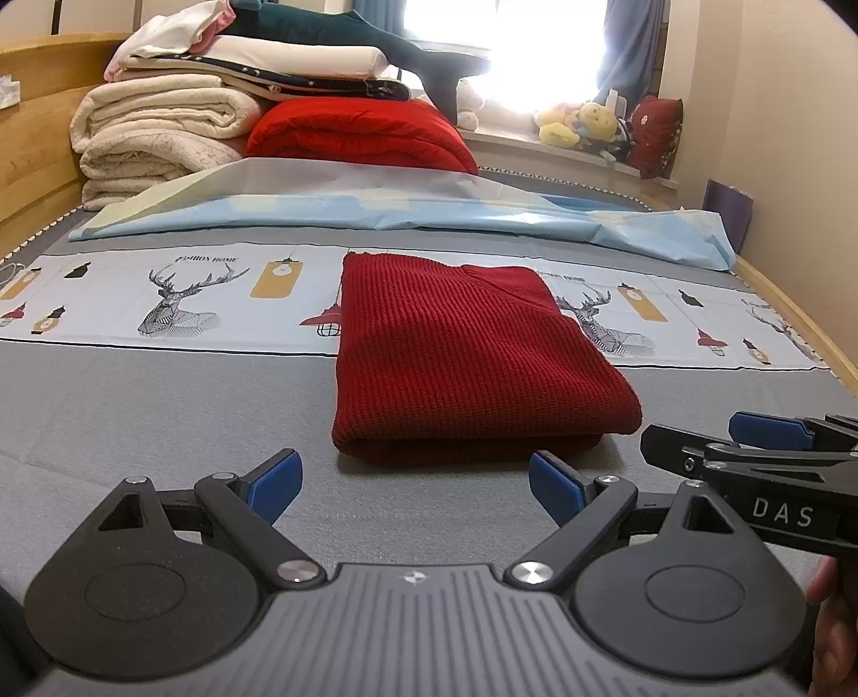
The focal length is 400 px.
Not the length, the width: how wide is the red knitted garment near (460, 364)?
A) 19.4 in
B) 9.9 in
B

distance camera the bedsheet near (87, 417)
A) 1.5 in
B) 12.4 in
C) 6.1 in
D) 3.0 in
B

Which sits further from the lens, the red knitted garment near (460, 364) or the deer-print white sheet near (242, 298)?
A) the red knitted garment
B) the deer-print white sheet
B

distance from the bedsheet near (87, 417) to the red knitted garment near (460, 364)?
A) 15.4 in
B) 10.7 in
A

